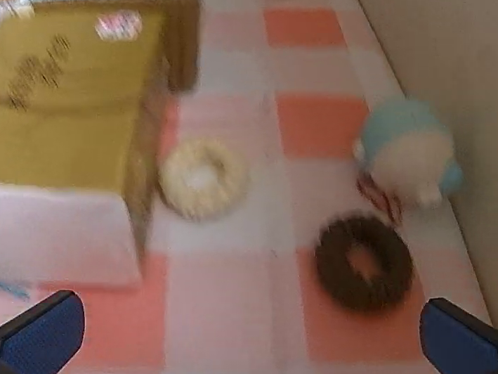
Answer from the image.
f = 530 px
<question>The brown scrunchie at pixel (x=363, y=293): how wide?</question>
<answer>40 mm</answer>
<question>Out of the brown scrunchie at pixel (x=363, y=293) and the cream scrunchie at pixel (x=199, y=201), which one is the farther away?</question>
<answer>the cream scrunchie</answer>
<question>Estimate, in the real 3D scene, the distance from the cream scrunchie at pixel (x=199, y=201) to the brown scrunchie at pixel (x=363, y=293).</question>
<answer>84 mm</answer>
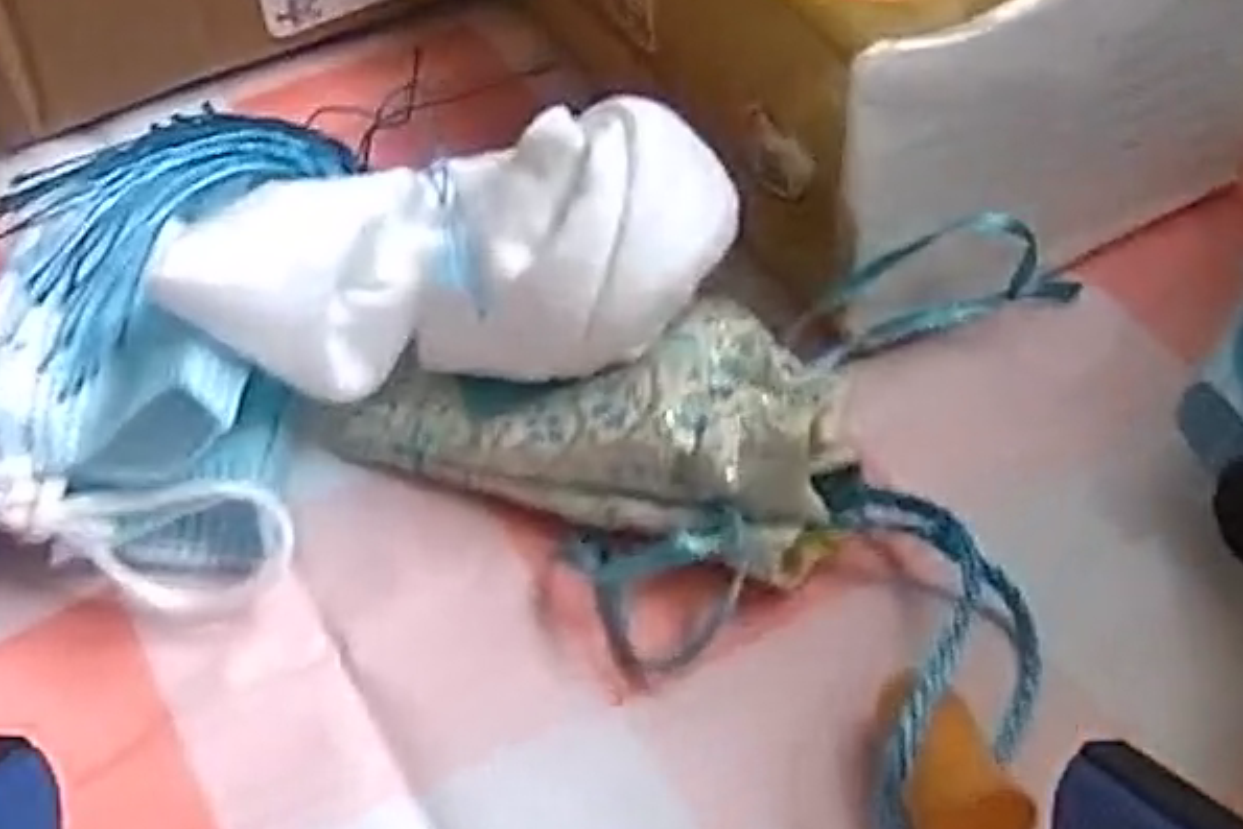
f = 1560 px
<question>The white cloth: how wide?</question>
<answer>31 mm</answer>
